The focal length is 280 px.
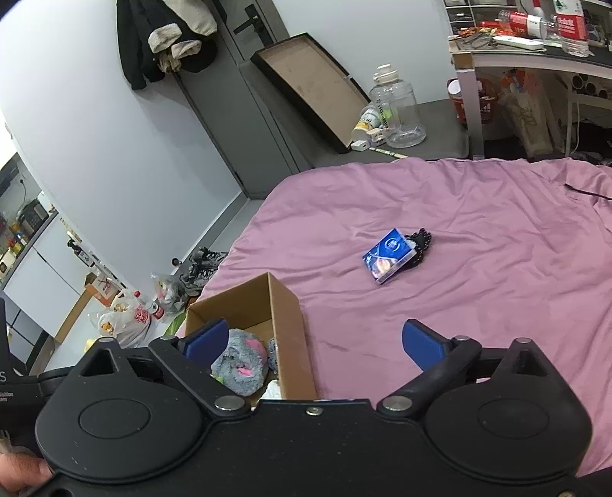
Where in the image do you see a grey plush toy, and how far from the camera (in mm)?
(239,367), 360 mm

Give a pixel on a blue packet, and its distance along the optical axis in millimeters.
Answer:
(390, 260), 410 millimeters

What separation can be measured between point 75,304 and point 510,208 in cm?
287.7

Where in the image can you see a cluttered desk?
[528, 50]

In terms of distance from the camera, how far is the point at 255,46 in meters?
1.009

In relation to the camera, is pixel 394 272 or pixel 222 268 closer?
pixel 394 272

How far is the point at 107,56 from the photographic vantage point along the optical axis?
0.912 meters

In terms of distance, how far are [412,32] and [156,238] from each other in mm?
1530

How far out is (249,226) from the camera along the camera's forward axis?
67.9 cm

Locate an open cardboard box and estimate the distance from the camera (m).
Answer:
[291, 325], 0.360 m

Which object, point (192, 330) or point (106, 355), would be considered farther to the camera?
point (192, 330)

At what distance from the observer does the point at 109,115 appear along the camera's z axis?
1.037m

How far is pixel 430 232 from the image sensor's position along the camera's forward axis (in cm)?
43.8

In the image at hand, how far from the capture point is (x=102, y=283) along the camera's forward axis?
59.68 inches

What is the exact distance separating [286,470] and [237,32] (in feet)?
4.525

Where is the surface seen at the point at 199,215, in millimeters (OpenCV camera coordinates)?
(-686, -216, 1605)

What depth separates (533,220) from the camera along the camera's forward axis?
1.172ft

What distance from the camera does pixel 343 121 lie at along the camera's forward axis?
2.899 ft

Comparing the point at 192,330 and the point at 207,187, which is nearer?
the point at 192,330

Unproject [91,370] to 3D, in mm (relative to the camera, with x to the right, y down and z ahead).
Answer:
(-68, 37, 62)

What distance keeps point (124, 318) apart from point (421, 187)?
1481 millimetres
